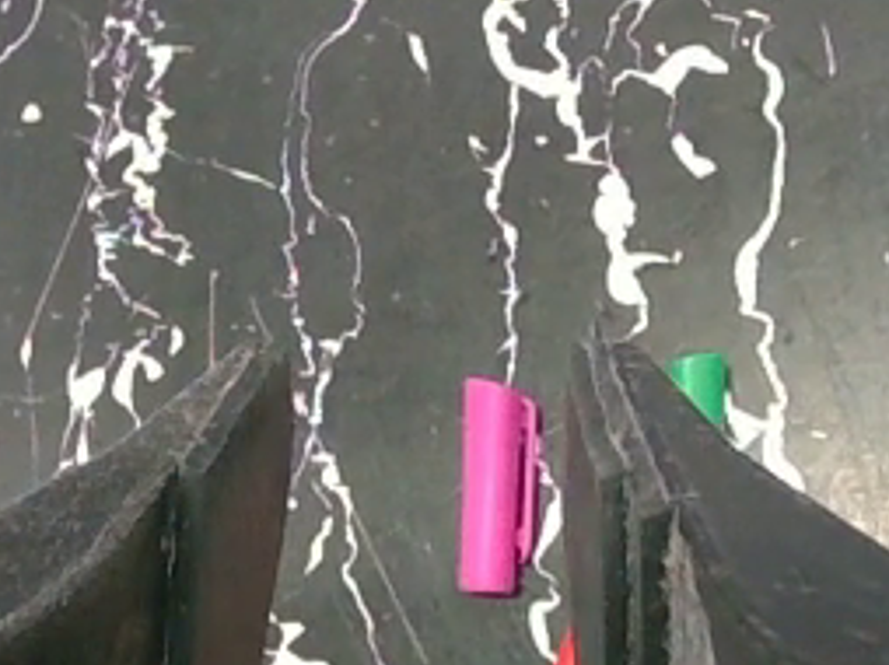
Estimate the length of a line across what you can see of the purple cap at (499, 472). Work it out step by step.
Real size ≈ 4.0 cm
Endpoints: (497, 593), (501, 386)
Size in pixels = √((501 - 497)² + (593 - 386)²) = 207 px
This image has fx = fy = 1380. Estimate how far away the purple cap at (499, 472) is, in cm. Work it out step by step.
Distance from the camera = focal length · real size / size in pixels = 1380 · 4.0 / 207 = 26.7 cm
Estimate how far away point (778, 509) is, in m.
0.094
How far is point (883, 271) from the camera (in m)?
0.272
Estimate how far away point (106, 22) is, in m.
0.345
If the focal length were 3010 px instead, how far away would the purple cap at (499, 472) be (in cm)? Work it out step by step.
Distance from the camera = focal length · real size / size in pixels = 3010 · 4.0 / 207 = 58.2 cm
